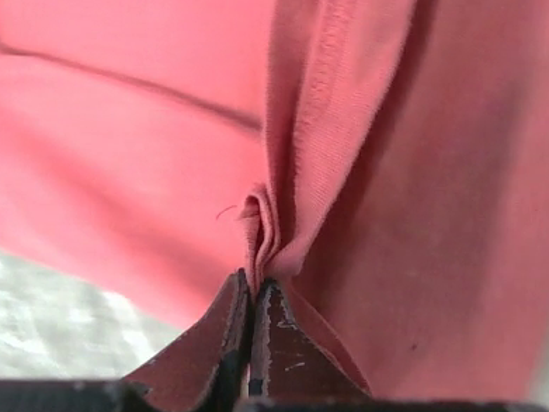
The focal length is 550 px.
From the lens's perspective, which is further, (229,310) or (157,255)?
(157,255)

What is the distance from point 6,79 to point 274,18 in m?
0.14

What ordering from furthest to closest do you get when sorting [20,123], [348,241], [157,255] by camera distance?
[20,123], [157,255], [348,241]

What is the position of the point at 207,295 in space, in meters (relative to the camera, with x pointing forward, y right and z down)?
(0.210, -0.026, 0.034)

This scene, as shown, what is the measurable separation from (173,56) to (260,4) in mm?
41

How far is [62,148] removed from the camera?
24.2cm

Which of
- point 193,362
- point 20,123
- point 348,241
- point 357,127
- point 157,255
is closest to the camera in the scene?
point 193,362

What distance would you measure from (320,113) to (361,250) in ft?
0.16

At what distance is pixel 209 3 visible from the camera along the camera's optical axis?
0.658 feet

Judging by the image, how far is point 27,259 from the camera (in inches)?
10.59

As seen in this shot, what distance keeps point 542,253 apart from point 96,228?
17.1cm

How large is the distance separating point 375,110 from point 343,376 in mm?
92

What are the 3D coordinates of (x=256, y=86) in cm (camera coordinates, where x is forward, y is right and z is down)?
(19.7, -0.6, -4.2)

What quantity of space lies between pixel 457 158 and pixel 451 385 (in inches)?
2.85

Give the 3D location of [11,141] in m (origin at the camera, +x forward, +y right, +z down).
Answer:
(0.252, -0.120, -0.029)

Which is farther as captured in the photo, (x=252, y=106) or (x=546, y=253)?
(x=252, y=106)

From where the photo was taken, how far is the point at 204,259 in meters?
0.21

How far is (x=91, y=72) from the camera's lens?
0.751 ft

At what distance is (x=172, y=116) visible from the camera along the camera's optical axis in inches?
8.40

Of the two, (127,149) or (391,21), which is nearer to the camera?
(391,21)

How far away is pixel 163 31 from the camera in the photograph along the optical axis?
0.21 m

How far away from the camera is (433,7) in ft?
0.52

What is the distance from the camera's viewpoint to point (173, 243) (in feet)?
0.72
